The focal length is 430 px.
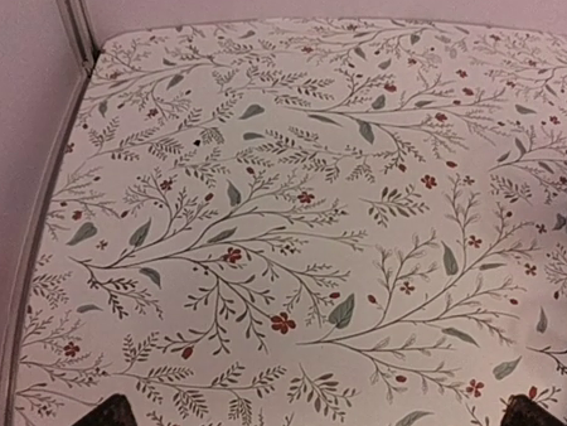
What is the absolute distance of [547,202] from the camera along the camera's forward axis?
40.3cm

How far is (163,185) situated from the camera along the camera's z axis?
1.367 ft

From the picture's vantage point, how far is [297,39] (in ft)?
1.84

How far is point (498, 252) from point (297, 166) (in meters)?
0.21

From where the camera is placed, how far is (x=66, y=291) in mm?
350

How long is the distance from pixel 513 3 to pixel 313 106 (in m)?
0.41

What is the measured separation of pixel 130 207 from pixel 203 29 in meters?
0.32

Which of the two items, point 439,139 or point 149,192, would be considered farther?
point 439,139

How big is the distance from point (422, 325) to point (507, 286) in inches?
3.68

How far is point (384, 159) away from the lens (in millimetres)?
435

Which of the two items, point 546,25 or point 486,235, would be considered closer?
point 486,235

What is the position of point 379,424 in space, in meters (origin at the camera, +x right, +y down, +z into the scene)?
(0.069, 0.157, 0.288)

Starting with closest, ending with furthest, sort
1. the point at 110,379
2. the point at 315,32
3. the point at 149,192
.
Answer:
the point at 110,379 → the point at 149,192 → the point at 315,32

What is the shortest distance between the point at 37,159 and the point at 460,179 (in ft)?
1.61

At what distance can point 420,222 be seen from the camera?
390 mm

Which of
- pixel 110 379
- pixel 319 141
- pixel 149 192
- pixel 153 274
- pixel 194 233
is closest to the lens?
pixel 110 379

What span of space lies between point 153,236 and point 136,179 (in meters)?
0.07

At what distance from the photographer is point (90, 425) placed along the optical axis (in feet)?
0.26

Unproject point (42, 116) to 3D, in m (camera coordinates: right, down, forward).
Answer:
(-0.308, -0.120, 0.480)

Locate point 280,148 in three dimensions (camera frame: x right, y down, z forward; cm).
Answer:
(-0.3, -6.7, 44.3)

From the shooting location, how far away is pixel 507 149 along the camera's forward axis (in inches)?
17.58

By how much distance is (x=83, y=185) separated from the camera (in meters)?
0.42
